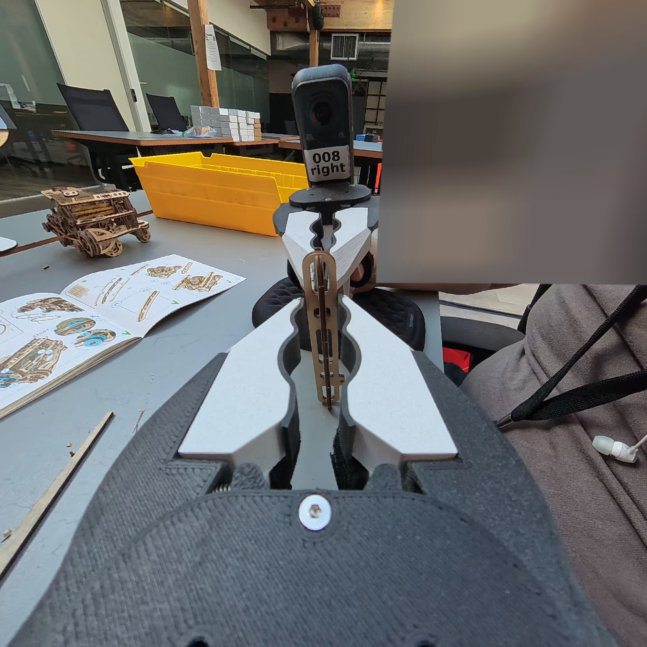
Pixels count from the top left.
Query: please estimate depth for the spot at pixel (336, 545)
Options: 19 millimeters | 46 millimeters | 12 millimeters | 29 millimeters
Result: 46 millimeters
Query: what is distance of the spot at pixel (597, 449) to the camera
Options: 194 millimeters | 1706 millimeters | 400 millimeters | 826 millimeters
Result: 194 millimeters
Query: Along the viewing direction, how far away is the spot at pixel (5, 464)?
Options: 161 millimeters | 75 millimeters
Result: 161 millimeters
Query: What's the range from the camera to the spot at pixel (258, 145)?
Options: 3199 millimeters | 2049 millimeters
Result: 3199 millimeters
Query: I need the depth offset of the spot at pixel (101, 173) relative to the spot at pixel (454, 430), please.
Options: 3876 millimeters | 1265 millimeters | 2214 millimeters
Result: 2214 millimeters
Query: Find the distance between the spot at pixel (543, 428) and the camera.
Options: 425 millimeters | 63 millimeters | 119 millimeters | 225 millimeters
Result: 225 millimeters
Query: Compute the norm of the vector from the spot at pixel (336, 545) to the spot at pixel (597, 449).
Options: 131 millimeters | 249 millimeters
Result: 249 millimeters
